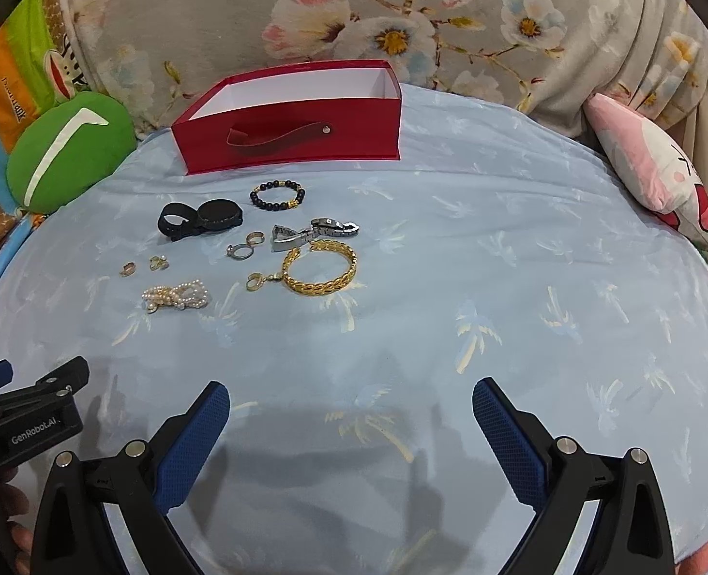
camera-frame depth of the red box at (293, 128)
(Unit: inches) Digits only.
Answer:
13.7
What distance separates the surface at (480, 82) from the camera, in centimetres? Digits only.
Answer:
51.5
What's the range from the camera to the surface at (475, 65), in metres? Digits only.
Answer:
0.479
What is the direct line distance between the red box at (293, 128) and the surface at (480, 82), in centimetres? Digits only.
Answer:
47.3
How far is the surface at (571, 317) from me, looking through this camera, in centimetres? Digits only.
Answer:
19.9
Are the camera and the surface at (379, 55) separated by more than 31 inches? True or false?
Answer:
false
